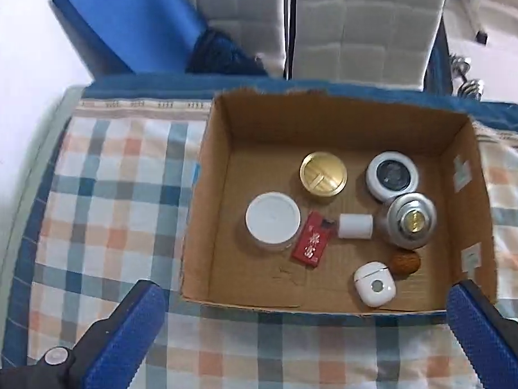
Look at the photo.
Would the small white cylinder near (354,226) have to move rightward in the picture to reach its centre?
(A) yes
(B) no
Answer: (B) no
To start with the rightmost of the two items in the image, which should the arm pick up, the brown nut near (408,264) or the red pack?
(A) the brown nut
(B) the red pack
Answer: (A) the brown nut
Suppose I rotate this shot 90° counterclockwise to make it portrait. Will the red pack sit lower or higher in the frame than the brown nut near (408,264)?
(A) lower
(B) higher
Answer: (A) lower
